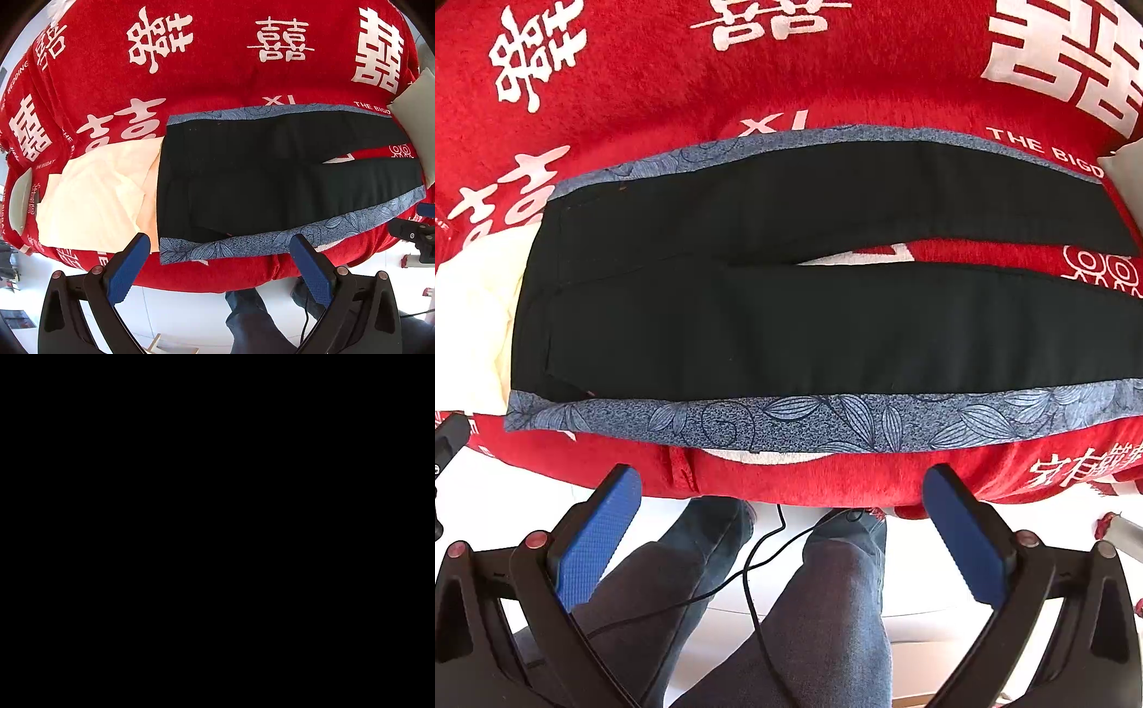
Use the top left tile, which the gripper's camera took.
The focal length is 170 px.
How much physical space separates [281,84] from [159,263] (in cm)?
56.1

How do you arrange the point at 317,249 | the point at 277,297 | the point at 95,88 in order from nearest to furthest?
the point at 317,249 < the point at 95,88 < the point at 277,297

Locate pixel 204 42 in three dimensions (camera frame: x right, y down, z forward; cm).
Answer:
(-3.5, -36.0, 30.7)

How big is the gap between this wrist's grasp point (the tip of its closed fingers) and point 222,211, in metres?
0.165

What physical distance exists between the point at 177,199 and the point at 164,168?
0.073 m

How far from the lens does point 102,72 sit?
1.044ft

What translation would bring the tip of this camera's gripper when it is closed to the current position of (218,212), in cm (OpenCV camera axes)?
(0.0, 1.4, 16.4)

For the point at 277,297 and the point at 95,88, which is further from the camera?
the point at 277,297

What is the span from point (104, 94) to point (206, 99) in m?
0.331

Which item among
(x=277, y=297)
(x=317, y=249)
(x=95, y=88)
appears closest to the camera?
(x=317, y=249)

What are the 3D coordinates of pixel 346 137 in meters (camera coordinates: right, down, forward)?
(0.327, -0.122, 0.322)

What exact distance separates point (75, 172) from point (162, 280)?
17.09 inches

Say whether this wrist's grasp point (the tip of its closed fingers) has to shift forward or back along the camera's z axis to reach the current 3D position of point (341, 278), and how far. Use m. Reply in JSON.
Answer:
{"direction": "back", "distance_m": 0.074}

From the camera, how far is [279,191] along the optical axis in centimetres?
29.6

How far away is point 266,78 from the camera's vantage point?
39.3cm

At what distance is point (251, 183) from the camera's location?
30.8 cm

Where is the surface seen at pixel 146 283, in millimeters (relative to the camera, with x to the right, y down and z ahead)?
(-159, 219, 302)

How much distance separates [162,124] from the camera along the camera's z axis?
428mm

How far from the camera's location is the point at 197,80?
0.398m

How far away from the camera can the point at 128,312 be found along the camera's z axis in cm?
65.2

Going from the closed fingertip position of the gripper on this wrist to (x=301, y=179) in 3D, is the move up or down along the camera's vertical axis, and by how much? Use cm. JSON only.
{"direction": "up", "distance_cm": 4.7}

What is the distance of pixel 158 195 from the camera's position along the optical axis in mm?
304

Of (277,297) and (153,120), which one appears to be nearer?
(153,120)

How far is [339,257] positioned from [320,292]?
0.316 m

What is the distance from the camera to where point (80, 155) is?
17.79 inches

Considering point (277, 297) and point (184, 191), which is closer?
point (184, 191)

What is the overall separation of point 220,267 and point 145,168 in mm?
262
